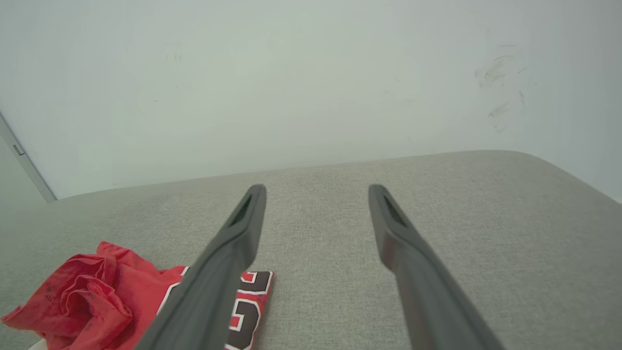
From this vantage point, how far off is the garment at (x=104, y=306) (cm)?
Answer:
around 21 cm
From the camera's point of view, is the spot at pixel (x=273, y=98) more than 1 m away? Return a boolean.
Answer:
false
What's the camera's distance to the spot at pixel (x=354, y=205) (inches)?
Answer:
around 14 in
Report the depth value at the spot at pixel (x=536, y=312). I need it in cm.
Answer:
around 20 cm
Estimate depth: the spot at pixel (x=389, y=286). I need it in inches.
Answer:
around 9 in
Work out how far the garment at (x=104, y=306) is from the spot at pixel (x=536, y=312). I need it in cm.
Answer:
around 35 cm
